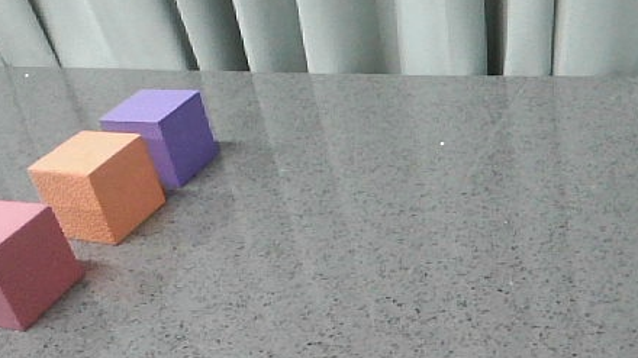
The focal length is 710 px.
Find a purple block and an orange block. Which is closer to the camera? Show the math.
Purple block: at (170, 118), depth: about 56.5 cm
Orange block: at (99, 181), depth: about 50.3 cm
Comparison: 50.3 < 56.5
Closer to the camera: orange block
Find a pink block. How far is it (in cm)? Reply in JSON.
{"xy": [3, 263], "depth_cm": 43.6}
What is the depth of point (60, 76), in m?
0.874
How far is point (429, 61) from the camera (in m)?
0.714
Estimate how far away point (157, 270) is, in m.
0.490
